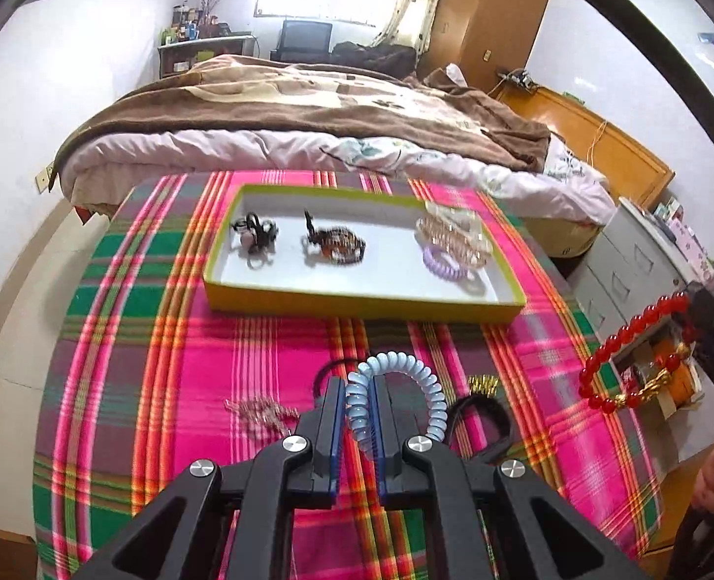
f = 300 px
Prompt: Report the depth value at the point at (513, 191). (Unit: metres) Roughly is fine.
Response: 0.76

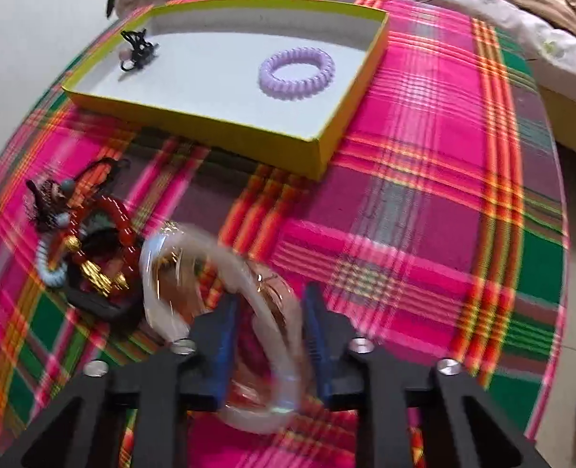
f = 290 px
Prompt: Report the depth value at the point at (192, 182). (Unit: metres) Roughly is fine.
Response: 0.17

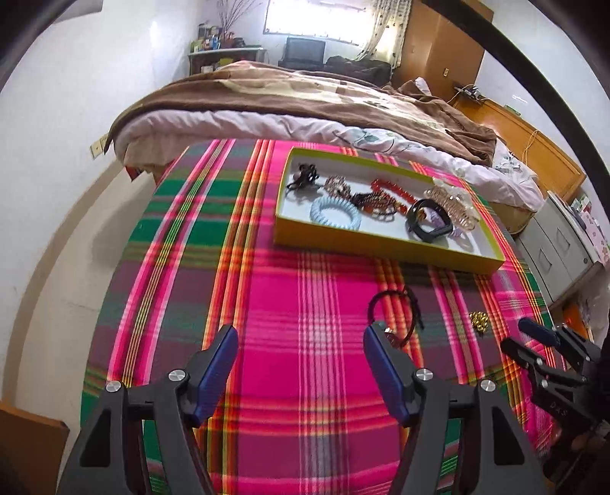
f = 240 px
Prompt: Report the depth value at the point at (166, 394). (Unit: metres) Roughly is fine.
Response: 0.06

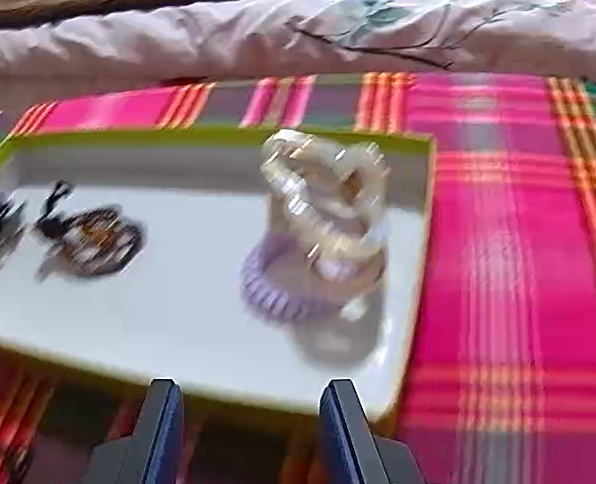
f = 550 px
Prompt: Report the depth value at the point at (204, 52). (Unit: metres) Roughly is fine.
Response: 0.64

